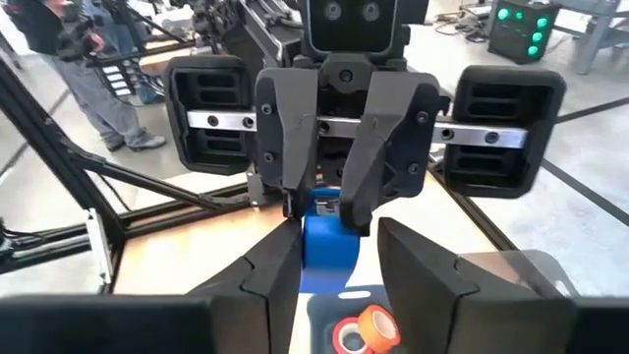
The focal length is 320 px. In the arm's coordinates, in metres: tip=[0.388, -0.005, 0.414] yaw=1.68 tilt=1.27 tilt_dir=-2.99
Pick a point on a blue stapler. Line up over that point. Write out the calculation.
Blue stapler: pixel (329, 250)
Going straight down, the gripper lands at: (343, 230)
Gap right in the picture ≈ -0.006 m
Gap up in the picture ≈ -0.007 m
Picture right, in the arm's axes = (cos(yaw), sin(yaw)) = (cos(1.68), sin(1.68)) = (-0.109, 0.994)
Picture up, in the arm's axes = (-sin(yaw), cos(yaw)) = (-0.994, -0.109)
Move = gap right · picture right + gap up · picture up = -0.006 · (-0.109, 0.994) + (-0.007) · (-0.994, -0.109) = (0.008, -0.005) m
Target = tip + move = (0.388, -0.005) + (0.008, -0.005) = (0.396, -0.010) m
Length of the move = √(0.008² + (-0.005)²) = 0.009 m
Already lined up (within 0.02 m)? 0.009 < 0.02, so yes
